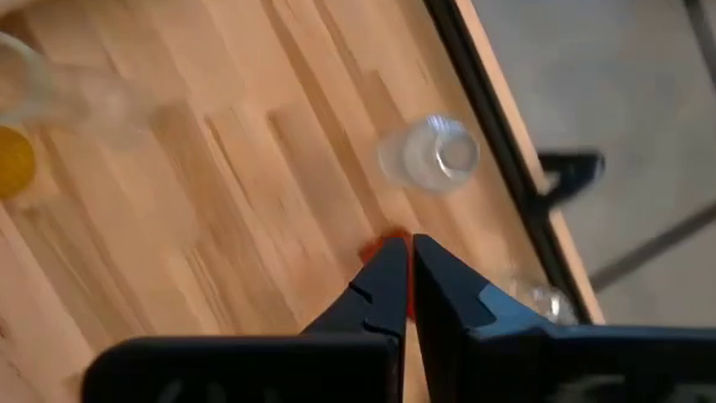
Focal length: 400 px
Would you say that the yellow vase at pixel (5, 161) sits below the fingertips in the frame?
No
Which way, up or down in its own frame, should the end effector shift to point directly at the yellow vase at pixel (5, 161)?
Down
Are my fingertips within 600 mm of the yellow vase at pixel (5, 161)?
Yes
